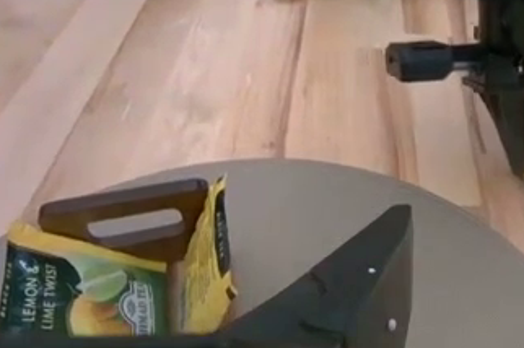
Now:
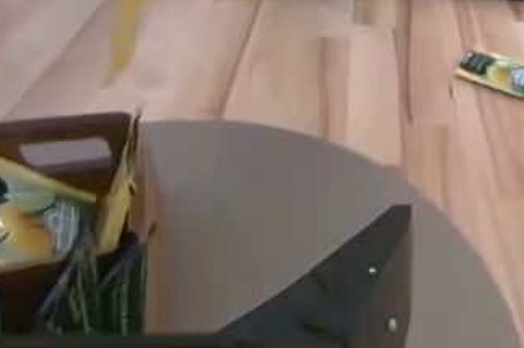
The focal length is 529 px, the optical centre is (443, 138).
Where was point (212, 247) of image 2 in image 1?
hidden
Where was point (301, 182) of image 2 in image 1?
hidden
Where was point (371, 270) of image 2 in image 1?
on the gripper
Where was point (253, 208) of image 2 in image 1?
hidden
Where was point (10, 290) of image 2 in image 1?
out of view
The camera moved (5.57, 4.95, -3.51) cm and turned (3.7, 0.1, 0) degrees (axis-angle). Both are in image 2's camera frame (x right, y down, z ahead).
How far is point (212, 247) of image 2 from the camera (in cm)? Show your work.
Match in image 1: hidden, so can't triangulate
Estimated depth ~ 30.8 cm
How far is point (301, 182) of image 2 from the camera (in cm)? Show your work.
Match in image 1: hidden, so can't triangulate
Estimated depth ~ 35.8 cm
